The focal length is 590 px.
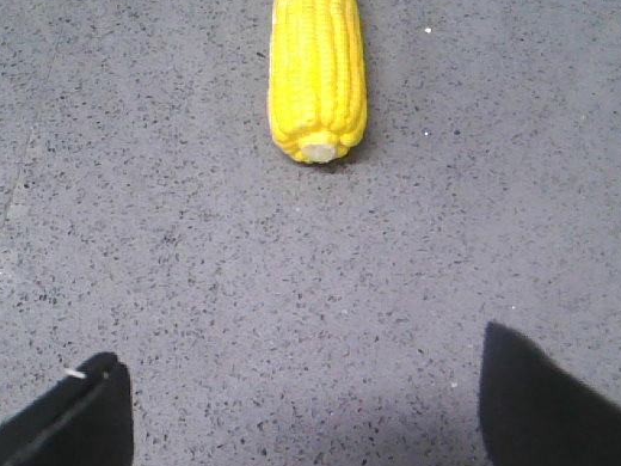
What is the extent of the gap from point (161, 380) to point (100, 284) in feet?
0.189

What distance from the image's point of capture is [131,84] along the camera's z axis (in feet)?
1.136

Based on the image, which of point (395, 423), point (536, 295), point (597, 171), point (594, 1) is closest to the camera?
point (395, 423)

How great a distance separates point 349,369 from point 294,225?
79mm

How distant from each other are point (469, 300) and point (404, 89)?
137 mm

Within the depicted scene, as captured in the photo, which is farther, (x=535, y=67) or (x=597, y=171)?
(x=535, y=67)

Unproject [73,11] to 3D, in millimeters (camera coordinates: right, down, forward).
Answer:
(-151, -141, 373)

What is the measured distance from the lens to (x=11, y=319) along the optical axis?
0.273 m

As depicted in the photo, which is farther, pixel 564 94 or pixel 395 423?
pixel 564 94

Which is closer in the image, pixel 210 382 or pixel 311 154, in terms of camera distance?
pixel 210 382

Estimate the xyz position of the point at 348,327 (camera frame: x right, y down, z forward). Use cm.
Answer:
(1.8, 4.5, 27.8)

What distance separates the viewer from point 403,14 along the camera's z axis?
1.257 feet

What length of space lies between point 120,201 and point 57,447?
23.5 centimetres

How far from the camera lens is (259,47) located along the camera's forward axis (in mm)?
365

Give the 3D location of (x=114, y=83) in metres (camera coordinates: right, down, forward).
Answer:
(-0.116, -0.088, 0.346)

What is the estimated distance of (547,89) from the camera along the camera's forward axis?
1.166 ft

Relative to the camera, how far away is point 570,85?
358 millimetres

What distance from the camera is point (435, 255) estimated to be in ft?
0.978

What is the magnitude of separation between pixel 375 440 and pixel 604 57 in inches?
10.83

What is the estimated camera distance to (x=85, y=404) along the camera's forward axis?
0.093 m

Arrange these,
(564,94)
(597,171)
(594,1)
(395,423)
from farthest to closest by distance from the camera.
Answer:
(594,1) > (564,94) > (597,171) > (395,423)

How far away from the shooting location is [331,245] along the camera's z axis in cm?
29.9
